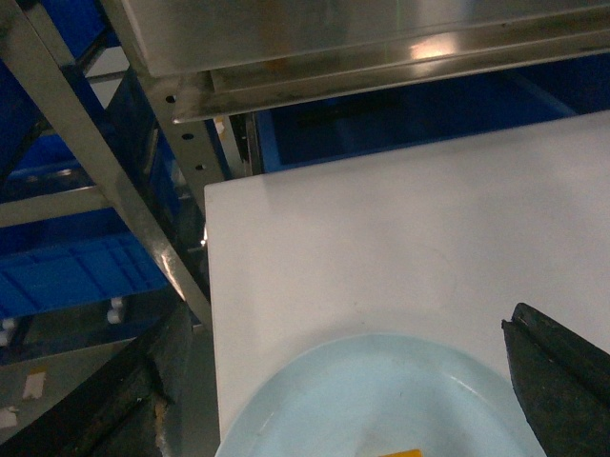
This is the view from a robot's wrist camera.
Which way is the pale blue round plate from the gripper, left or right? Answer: Right
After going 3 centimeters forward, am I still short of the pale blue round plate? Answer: Yep
